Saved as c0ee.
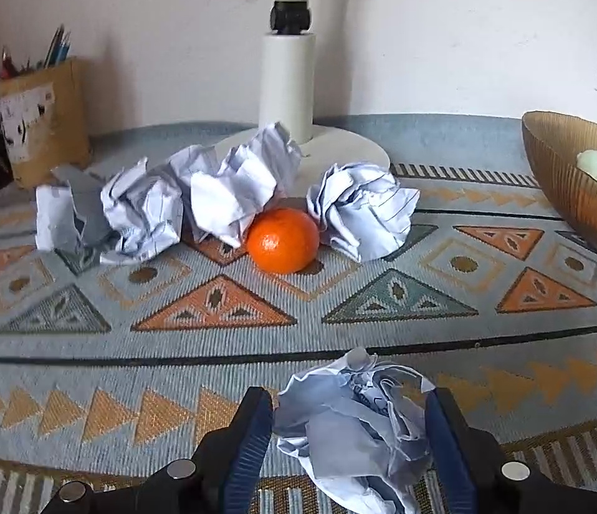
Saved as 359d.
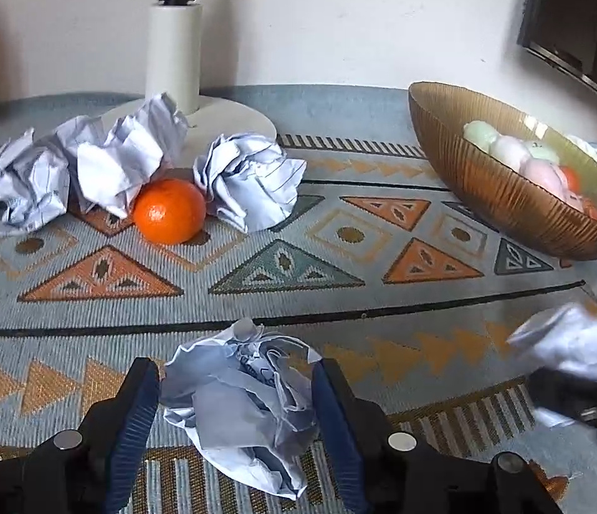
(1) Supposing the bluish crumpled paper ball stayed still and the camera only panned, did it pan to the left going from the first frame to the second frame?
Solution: no
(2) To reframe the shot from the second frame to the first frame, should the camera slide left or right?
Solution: left
